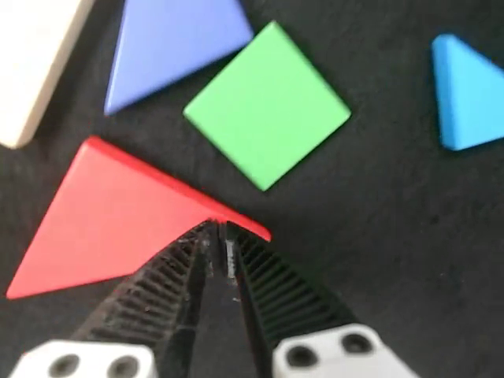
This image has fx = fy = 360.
Q1. In the picture, is the small blue triangle at pixel [170, 38] further left or further right than the green square?
1. right
2. left
A1. 2.

Q2. Compared to the red triangle at pixel [118, 210], is the green square more to the left or to the right in this photo?
1. left
2. right
A2. 2.

Q3. Is the green square under 3 in across?
1. No
2. Yes
A3. 2.

Q4. Up or down in the image: which way must the green square move to reach the red triangle at pixel [118, 210]?
1. up
2. down
A4. 2.

Q5. Which vertical direction in the frame gets the small blue triangle at pixel [170, 38] over to the red triangle at pixel [118, 210]?
1. up
2. down
A5. 2.

